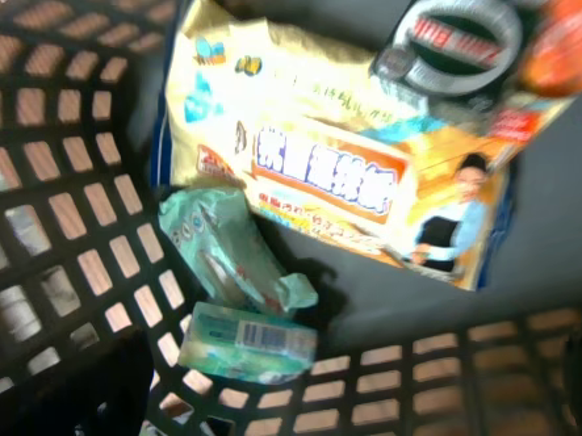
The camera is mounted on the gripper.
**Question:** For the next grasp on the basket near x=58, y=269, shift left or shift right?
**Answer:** Left, no doubt.

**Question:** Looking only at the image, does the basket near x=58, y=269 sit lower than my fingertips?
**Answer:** No.

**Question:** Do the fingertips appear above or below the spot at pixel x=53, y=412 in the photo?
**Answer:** The fingertips appear above the spot at pixel x=53, y=412 in the photo.

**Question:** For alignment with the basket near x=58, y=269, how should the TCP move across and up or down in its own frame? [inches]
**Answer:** It's 6.4 inches to the left and 2.5 inches down.

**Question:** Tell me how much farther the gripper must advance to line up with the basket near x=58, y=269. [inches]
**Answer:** Approximately 4.8 inches.

